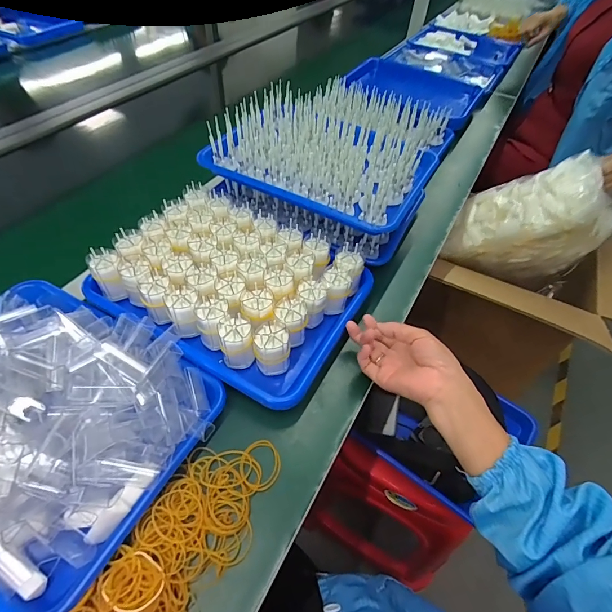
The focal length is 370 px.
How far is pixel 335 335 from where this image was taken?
0.461 metres

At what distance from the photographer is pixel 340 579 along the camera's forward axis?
0.506m

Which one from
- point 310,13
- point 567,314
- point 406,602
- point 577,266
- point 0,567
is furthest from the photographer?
point 310,13

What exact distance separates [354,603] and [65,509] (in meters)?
0.336

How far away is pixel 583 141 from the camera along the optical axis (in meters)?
1.041

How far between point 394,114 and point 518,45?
2.835 ft

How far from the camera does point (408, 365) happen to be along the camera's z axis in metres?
0.415

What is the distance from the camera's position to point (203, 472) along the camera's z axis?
1.254ft

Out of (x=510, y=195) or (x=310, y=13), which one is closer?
(x=510, y=195)

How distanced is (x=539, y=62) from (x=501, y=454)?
143.1 cm

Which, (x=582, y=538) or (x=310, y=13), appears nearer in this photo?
(x=582, y=538)

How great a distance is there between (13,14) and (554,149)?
1.834 meters

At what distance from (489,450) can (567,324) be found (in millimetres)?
506

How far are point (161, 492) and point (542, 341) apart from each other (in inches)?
45.00

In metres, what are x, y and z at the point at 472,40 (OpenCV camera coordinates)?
(0.590, -0.939, 1.324)

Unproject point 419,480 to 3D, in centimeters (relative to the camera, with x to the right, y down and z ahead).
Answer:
(19.2, 29.4, 63.0)

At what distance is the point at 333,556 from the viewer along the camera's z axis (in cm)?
97.1

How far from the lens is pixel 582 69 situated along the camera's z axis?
3.244 feet

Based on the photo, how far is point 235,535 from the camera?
35.1 centimetres

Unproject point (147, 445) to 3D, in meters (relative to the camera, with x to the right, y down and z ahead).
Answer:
(-0.154, 0.136, 0.364)

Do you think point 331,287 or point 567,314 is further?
point 567,314

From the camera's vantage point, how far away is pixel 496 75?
1.111 meters

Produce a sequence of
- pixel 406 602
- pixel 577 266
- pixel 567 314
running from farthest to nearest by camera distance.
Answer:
pixel 577 266 → pixel 567 314 → pixel 406 602
